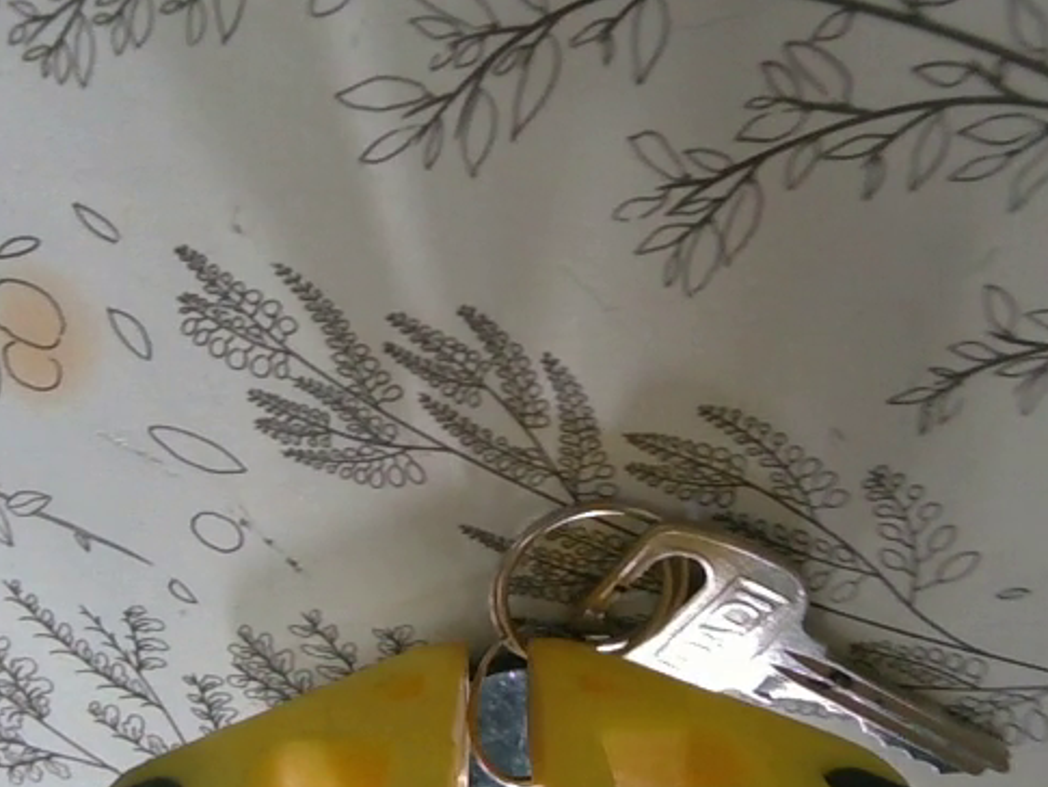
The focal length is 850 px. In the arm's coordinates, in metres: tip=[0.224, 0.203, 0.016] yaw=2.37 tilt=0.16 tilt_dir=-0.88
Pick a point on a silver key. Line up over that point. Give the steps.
Silver key: at (733, 641)
Where the gripper would land: (507, 638)
Gap right in the image ≈ 0.026 m
Gap up in the image ≈ 0.004 m
Image right, in the arm's axes = (cos(yaw), sin(yaw)) = (cos(2.37), sin(2.37)) = (-0.717, 0.697)
Image up, in the arm's axes = (-sin(yaw), cos(yaw)) = (-0.697, -0.717)
Move = gap right × image right + gap up × image up = 0.026 × (-0.717, 0.697) + 0.004 × (-0.697, -0.717) = (-0.021, 0.015) m
Target = tip + move = (0.224, 0.203) + (-0.021, 0.015) = (0.203, 0.218) m
Distance to move = √((-0.021)² + 0.015²) = 0.026 m
Lined up before moving (within 0.02 m)? 0.026 ≥ 0.02, so no
